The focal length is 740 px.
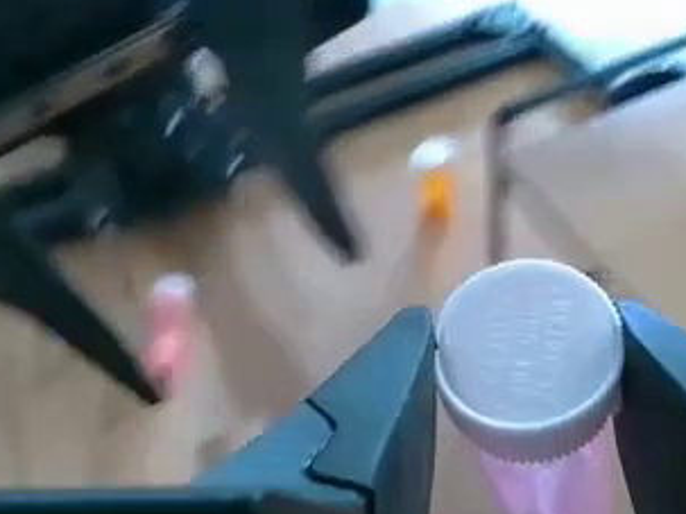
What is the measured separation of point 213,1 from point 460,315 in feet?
0.420

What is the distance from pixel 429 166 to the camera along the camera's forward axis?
1.697ft

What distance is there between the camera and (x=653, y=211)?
33.8 cm

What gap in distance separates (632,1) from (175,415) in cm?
211.2

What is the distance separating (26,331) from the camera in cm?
55.1

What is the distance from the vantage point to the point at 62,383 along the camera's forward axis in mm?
517

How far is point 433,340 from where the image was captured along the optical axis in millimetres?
93

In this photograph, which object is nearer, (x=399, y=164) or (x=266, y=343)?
(x=266, y=343)

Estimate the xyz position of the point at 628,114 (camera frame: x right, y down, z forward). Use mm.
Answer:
(159, -79, 386)

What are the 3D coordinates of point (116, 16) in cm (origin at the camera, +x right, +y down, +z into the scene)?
(-5.3, -5.7, 18.1)

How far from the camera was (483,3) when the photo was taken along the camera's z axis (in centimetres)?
73.1

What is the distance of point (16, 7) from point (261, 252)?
400 millimetres

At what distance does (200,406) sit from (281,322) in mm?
75

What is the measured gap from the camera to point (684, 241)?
32.3 cm

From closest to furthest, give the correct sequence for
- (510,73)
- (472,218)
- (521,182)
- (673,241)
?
(673,241)
(521,182)
(472,218)
(510,73)

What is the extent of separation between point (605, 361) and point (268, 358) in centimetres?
42.3

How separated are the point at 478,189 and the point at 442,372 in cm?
49.4

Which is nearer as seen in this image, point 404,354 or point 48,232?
point 404,354

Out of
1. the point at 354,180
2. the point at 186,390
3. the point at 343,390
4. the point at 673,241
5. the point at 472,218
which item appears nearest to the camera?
the point at 343,390

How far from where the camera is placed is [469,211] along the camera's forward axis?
1.840 feet

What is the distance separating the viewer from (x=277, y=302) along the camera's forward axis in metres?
0.533

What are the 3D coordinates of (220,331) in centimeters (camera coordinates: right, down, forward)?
(-8.0, 5.0, 52.4)

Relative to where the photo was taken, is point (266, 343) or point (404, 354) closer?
point (404, 354)
